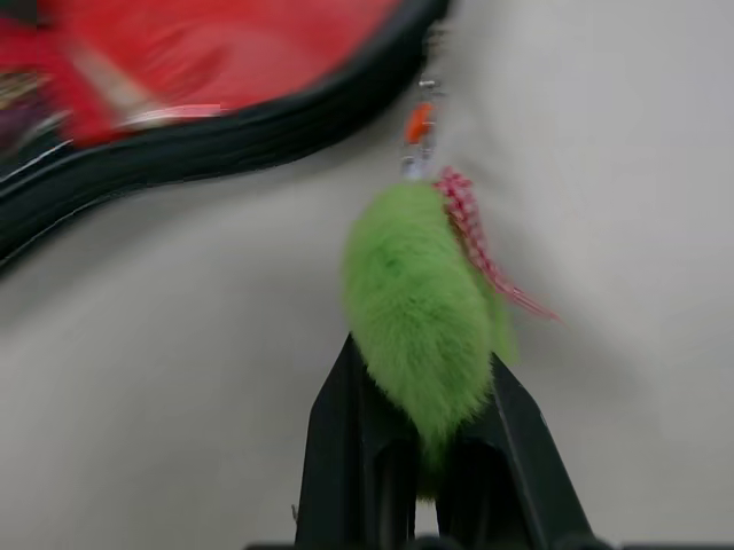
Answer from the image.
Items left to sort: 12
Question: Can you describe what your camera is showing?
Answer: Dark gripper fingers are at a fuzzy green item with a metal clasp and a pink-and-white cord, over a pale surface, with a black-edged red object at the upper left.

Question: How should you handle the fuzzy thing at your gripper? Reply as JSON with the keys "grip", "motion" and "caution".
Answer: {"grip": "gentle but firm on the soft body", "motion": "lift slowly and smoothly", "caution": "keep the attached clasp and cord from snagging"}

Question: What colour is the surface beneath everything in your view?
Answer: The surface is a pale grey or off-white.

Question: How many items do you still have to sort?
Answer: 12 items.

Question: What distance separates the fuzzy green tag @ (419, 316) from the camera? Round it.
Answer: 6 centimetres.

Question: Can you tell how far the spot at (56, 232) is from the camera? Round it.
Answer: 14 centimetres.

